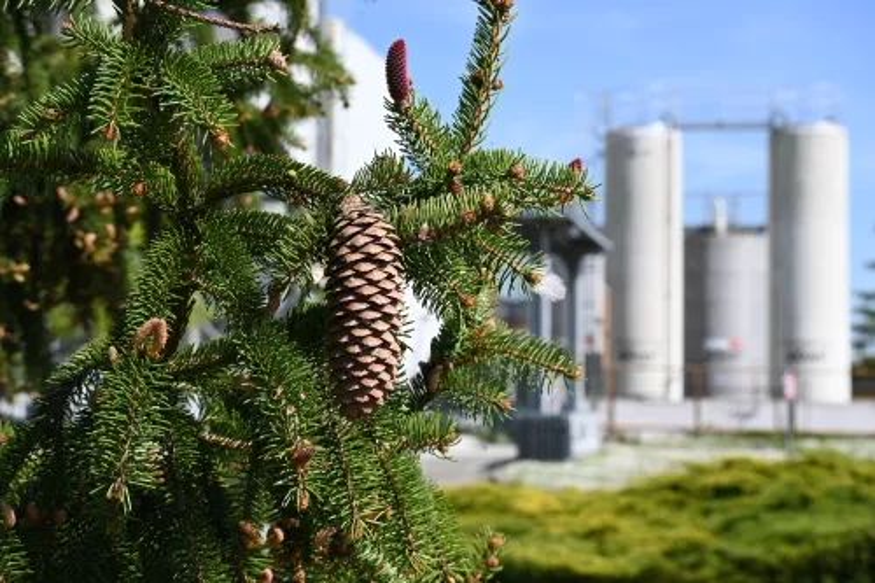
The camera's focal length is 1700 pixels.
From where this photo was taken, how far away is point x=224, y=186? Measure in inches. Leave out the unit. 39.7
From where this photo was taken, how far away is point x=343, y=356? Measure in inches. Leave out the unit. 36.4
From where this photo was taken, how far away is the small red cone bud at x=398, y=72? Measure in inches. Leave out the unit. 39.4
From where this photo was taken, how far away is the young cone at x=363, y=309? Measure in inches. Leave out the unit. 36.5
From where this photo was taken, how far away is the evergreen branch at x=128, y=428? Measure in inches. Leave out the unit. 36.0
